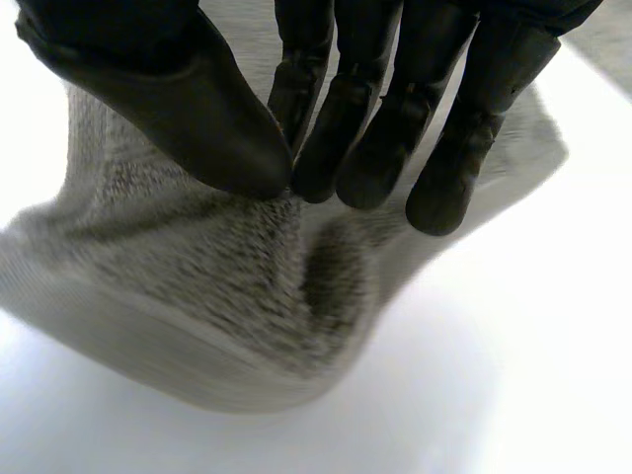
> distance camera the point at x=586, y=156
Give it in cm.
Roughly 34.5 cm.
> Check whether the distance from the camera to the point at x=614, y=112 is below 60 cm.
Yes
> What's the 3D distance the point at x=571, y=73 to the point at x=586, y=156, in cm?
That's roughly 16.6 cm.
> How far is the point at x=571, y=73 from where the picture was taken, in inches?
The depth is 17.6 in.
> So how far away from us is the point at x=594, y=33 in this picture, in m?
About 0.476 m from the camera.
